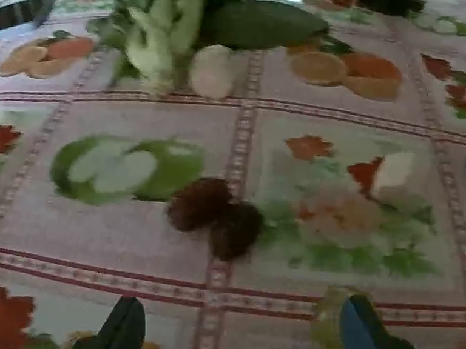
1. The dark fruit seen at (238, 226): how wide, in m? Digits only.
0.017
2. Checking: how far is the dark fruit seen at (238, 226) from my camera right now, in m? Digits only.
0.151
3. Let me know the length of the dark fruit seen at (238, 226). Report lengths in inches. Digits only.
1.0
